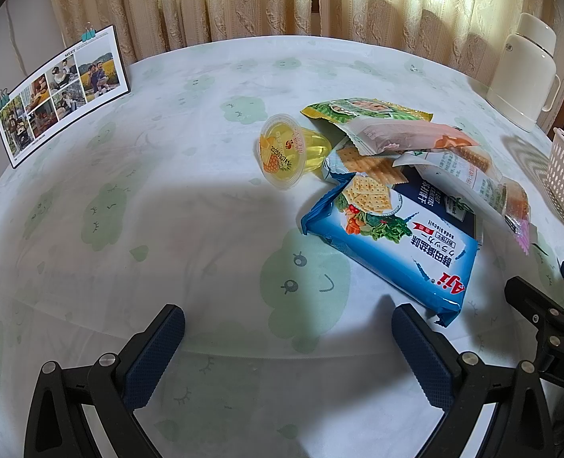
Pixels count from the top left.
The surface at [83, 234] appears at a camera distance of 0.14 m.
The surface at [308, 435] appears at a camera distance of 0.08 m.
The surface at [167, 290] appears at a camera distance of 0.12 m.
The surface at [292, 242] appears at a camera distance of 0.13 m.
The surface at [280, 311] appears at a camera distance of 0.11 m.
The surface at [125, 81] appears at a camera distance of 0.30 m.
